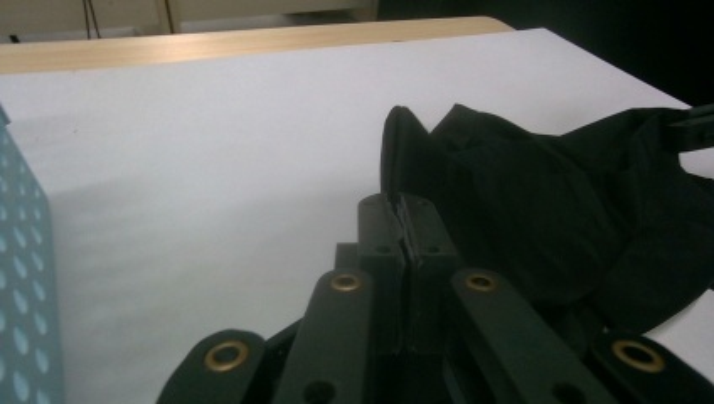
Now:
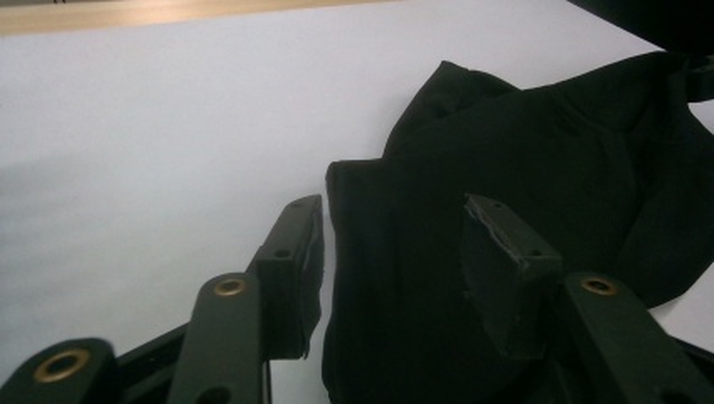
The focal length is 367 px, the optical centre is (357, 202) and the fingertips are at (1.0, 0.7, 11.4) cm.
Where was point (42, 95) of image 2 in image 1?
[109, 123]
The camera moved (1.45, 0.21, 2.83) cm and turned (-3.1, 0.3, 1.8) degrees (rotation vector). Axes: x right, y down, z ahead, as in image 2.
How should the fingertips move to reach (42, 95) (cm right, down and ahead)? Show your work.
Same point in image 1: (109, 123)
Lens distortion: small
With the camera's turn undone = (109, 123) rotated by (3.1, -0.3, -1.8) degrees = (100, 110)
Shift in x = 100 - 42 = 58 px
Pixels from centre = 100 - 357 = -257 px
Depth = (focal length * move right - pixels from centre * move ahead) / shift = (367 * 1.45 - (-257) * 2.83) / 58 = (532.15 - (-727.31)) / 58 = 1259.46 / 58 = 21.7 cm
Right of the camera ~ -18.8 cm
Down from the camera ~ -6.4 cm
From the fingertips = (right, down, depth) - fingertips = (-18.8, -6.4, 21.7) - (1.0, 0.7, 11.4) = (-19.8, -7.1, 10.3) cm
Between the fingers? no
